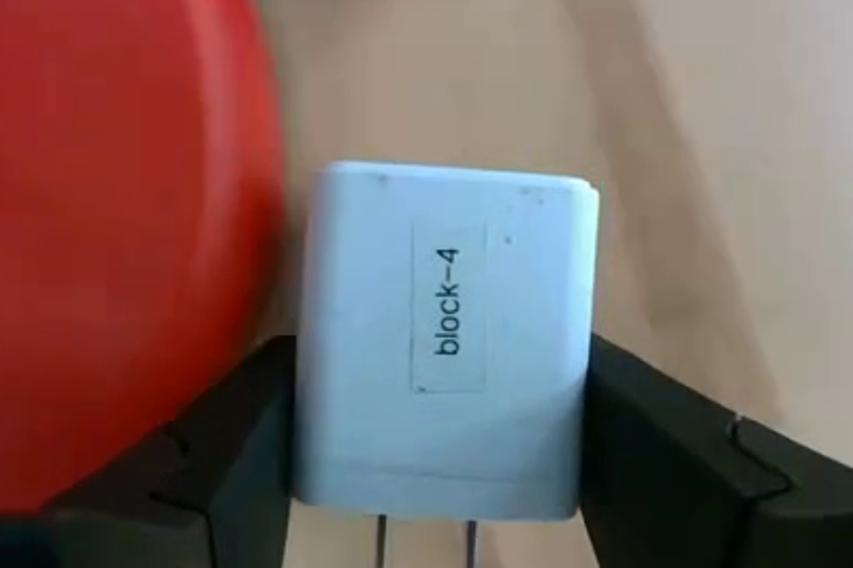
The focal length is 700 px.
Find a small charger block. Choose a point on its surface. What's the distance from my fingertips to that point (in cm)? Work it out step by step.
Where the fingertips would meet: pixel (442, 373), depth ~ 10.9 cm
Small charger block: pixel (448, 250), depth ~ 8.6 cm
Ahead = object depth - fingertip depth = 8.6 - 10.9 = -2.3 cm
Right of the fingertips ~ -0.1 cm
Down from the fingertips ~ -1.9 cm
Distance = sqrt(ahead**2 + right**2 + down**2) = sqrt((-2.3)**2 + (-0.1)**2 + (-1.9)**2) = 3.0 cm
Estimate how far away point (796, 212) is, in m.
0.122
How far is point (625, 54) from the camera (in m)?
0.121
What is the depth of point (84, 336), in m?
0.092
